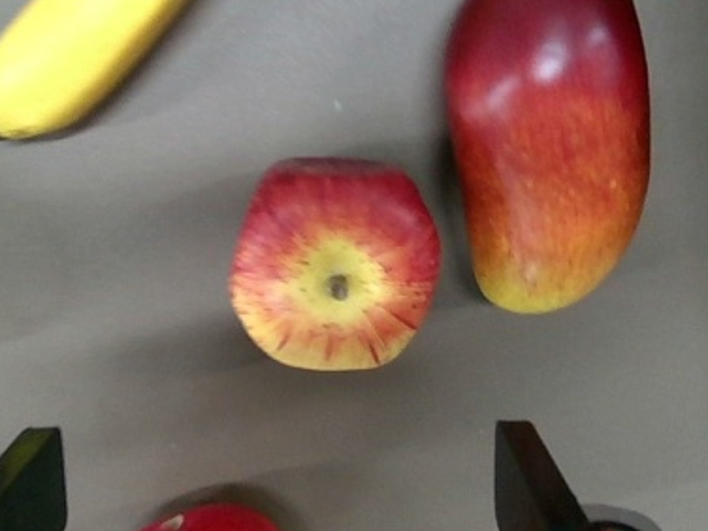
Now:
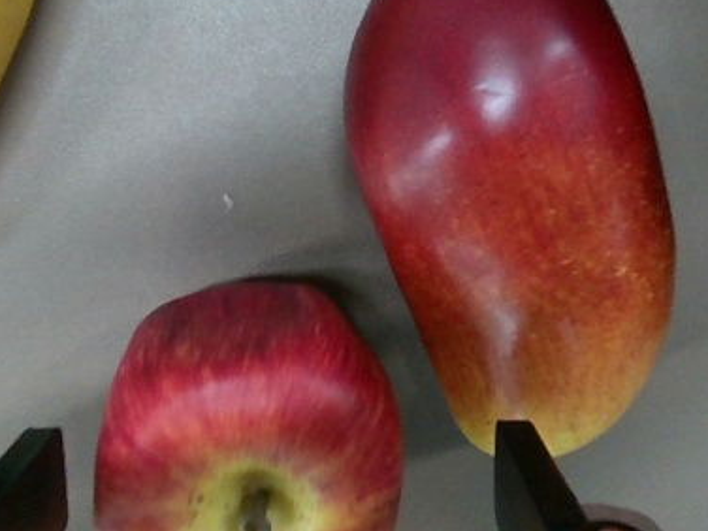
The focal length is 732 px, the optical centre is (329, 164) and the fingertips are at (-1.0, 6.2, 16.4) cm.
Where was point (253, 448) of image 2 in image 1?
[348, 232]
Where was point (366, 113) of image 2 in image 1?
[465, 55]
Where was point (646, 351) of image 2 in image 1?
[618, 245]
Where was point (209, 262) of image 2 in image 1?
[313, 144]
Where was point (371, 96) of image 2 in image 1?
[471, 44]
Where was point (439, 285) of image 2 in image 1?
[492, 175]
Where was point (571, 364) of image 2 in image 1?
[569, 241]
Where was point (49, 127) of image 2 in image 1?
[219, 29]
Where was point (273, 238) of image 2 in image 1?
[364, 134]
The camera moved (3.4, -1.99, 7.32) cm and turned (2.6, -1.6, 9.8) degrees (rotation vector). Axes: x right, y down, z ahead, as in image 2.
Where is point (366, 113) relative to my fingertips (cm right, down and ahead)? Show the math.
Same point in image 1: (465, 55)
Lens distortion: small
Without the rotation = (465, 55) rotated by (-2.6, 1.6, -9.8) degrees = (467, 65)
Shift in x = 467 - 366 = 101 px
Pixels from centre = 467 - 329 = 138 px
Depth = (focal length * move right - pixels from centre * move ahead) / shift = (732 * 3.4 - 138 * 7.32) / 101 = (2488.8 - 1010.16) / 101 = 1478.64 / 101 = 14.6 cm
Right of the camera = (x - centre x) * depth / focal length = (366 - 329) * 14.6 / 732 = 0.7 cm
Down from the camera = (y - centre y) * depth / focal length = (113 - 164) * 14.6 / 732 = -1.0 cm
From the fingertips = (right, down, depth) - fingertips = (0.7, -1.0, 14.6) - (-1.0, 6.2, 16.4) = (1.7, -7.2, -1.8) cm
Would closing now pinch that exact spot? no
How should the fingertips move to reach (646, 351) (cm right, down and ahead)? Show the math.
Same point in image 1: (618, 245)
Lens distortion: small
Without the rotation = (618, 245) rotated by (-2.6, 1.6, -9.8) degrees = (656, 227)
Shift in y = 227 - 351 = -124 px
Pixels from centre = 227 - 164 = 63 px
Depth = (focal length * move down - pixels from centre * move ahead) / shift = (732 * (-1.99) - 63 * 7.32) / (-124) = (-1456.68 - 461.16) / (-124) = -1917.84 / (-124) = 15.5 cm
Right of the camera = (x - centre x) * depth / focal length = (646 - 329) * 15.5 / 732 = 6.7 cm
Down from the camera = (y - centre y) * depth / focal length = (351 - 164) * 15.5 / 732 = 4.0 cm
From the fingertips = (right, down, depth) - fingertips = (6.7, 4.0, 15.5) - (-1.0, 6.2, 16.4) = (7.7, -2.2, -0.9) cm
Would closing now pinch that exact spot? no
